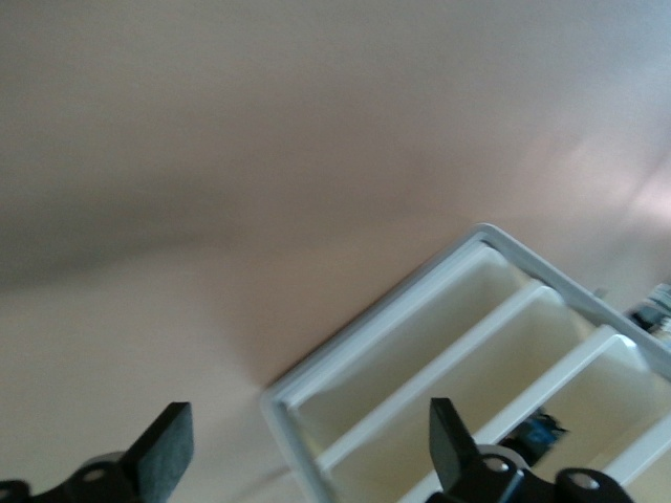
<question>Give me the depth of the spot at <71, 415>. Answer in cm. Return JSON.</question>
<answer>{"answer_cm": 28.2}</answer>
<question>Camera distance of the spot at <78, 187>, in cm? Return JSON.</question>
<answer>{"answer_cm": 19.3}</answer>
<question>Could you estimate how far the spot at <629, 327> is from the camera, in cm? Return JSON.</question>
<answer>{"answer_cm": 32.3}</answer>
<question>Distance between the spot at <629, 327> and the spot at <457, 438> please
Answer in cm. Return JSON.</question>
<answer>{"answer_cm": 28.4}</answer>
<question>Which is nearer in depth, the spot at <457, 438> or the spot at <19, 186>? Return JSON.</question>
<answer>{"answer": "spot at <457, 438>"}</answer>
